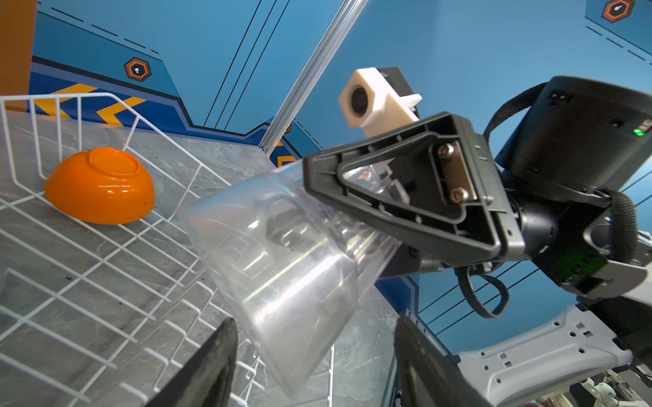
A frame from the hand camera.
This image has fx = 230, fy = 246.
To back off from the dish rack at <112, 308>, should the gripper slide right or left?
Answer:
right
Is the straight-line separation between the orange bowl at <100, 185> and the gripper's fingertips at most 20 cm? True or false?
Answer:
false
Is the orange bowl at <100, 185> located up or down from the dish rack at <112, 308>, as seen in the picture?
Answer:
up
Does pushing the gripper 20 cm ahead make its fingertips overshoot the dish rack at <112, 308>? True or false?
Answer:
true
